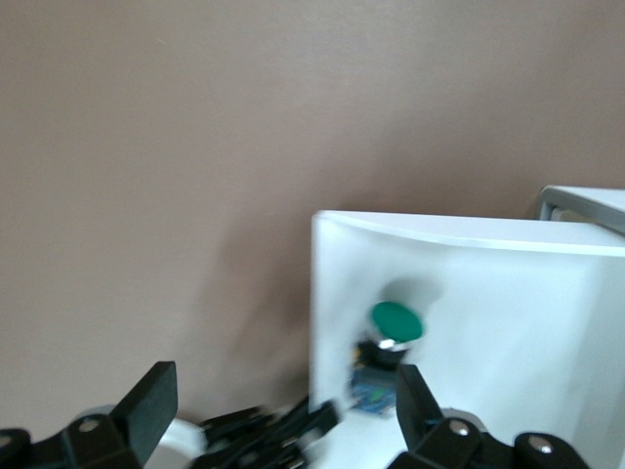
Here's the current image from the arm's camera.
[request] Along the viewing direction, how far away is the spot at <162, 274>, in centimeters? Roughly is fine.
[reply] 38cm
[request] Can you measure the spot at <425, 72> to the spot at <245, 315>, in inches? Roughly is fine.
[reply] 11in
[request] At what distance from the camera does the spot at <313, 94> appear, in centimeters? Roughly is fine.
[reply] 31cm
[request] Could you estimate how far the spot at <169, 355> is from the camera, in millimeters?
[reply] 405mm
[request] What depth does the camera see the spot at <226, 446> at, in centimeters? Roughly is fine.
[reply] 30cm
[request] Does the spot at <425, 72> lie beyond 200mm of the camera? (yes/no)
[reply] yes
